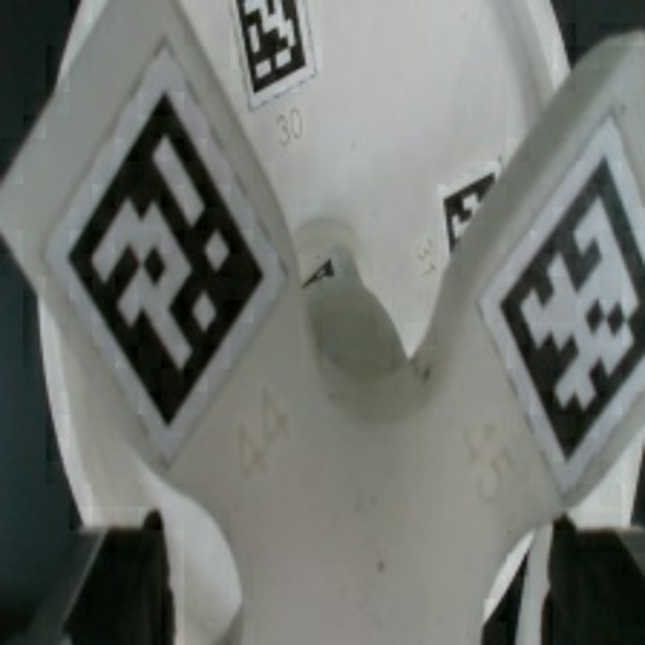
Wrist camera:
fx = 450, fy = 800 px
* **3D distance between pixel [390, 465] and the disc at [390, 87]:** 4.8 inches
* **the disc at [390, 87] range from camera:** 6.6 inches
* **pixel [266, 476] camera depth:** 2.8 inches
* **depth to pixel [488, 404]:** 2.5 inches
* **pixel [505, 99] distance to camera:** 6.7 inches
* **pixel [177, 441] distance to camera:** 2.8 inches
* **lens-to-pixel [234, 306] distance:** 2.7 inches
